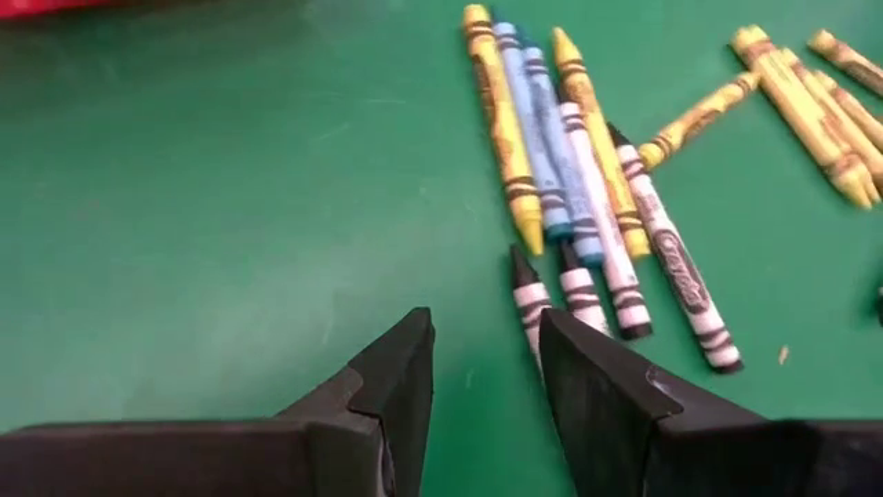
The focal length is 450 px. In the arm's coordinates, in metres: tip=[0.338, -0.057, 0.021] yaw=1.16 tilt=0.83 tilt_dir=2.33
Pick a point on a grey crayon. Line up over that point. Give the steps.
Grey crayon: at (526, 282)
Going straight down, the gripper lands at: (463, 341)
Offset right in the picture ≈ 0.015 m
Offset up in the picture ≈ 0.016 m
Picture right, in the arm's axes = (cos(yaw), sin(yaw)) = (cos(1.16), sin(1.16)) = (0.399, 0.917)
Picture up, in the arm's axes = (-sin(yaw), cos(yaw)) = (-0.917, 0.399)
Move = offset right × picture right + offset up × picture up = 0.015 × (0.399, 0.917) + 0.016 × (-0.917, 0.399) = (-0.009, 0.020) m
New position = tip + move = (0.338, -0.057) + (-0.009, 0.020) = (0.329, -0.037) m
Length of the move = √((-0.009)² + 0.020²) = 0.022 m
Lined up already (within 0.02 m)? 0.022 ≥ 0.02, so no
